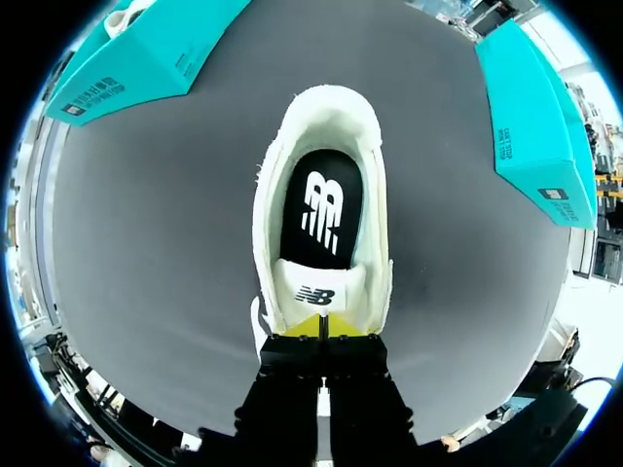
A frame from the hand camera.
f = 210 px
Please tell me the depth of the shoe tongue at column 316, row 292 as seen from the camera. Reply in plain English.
11.4 cm from the camera.
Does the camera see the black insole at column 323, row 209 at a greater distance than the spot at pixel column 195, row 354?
No.
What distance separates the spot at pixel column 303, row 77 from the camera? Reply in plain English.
It's about 17.1 cm away.
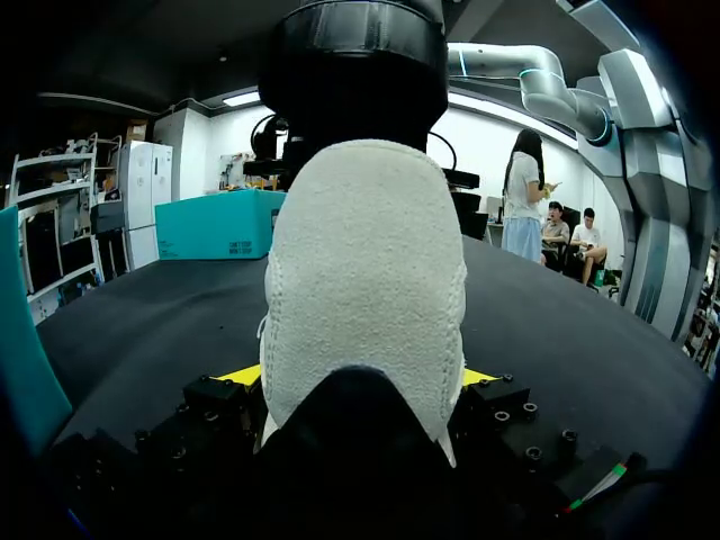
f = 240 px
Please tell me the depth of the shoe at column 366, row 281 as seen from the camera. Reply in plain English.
6.3 cm from the camera.
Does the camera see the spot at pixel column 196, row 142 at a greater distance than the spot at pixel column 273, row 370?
Yes.
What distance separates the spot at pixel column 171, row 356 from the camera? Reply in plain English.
It's about 13.9 cm away.
